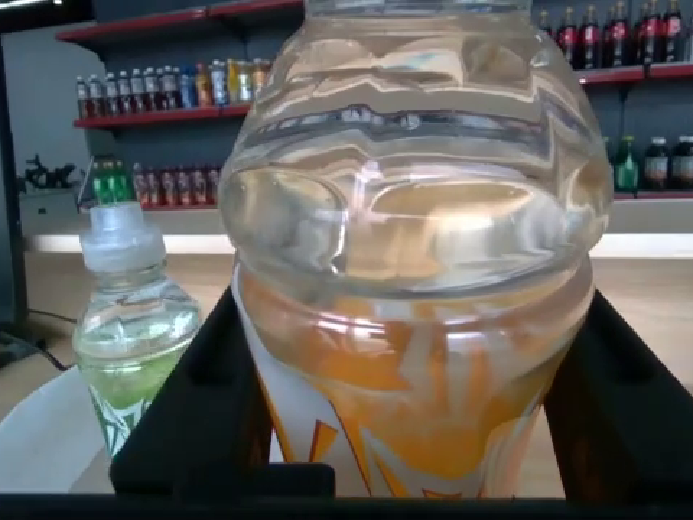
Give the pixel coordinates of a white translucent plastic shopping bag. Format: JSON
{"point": null}
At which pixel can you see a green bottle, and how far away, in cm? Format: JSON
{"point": [126, 340], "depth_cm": 24.8}
